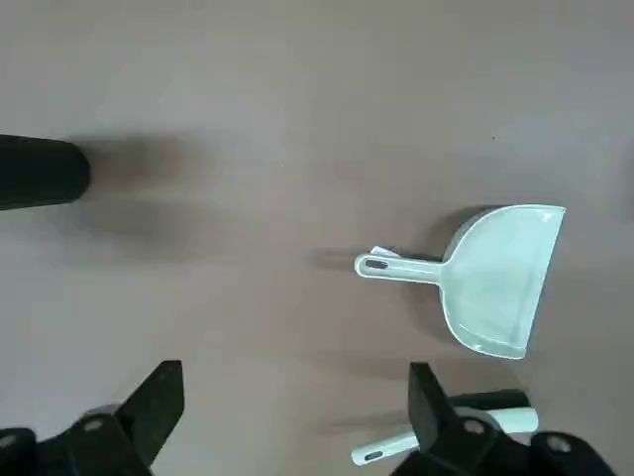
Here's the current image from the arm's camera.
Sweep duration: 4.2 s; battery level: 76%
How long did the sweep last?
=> The sweep lasted 4.2 s.
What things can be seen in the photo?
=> There is a pale dustpan, a brush with a pale handle, a dark rounded object at the left edge, and two black gripper fingers.
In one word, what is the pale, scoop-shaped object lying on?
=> Floor
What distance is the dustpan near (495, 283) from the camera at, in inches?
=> About 22.6 inches.
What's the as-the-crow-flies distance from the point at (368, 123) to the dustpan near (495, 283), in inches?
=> About 11.9 inches.
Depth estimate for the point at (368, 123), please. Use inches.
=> About 21.7 inches.
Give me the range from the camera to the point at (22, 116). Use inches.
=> About 22.9 inches.
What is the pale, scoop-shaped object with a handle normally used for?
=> Collecting swept-up dirt
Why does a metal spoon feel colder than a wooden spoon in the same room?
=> Metal conducts heat away from your hand faster than wood does.
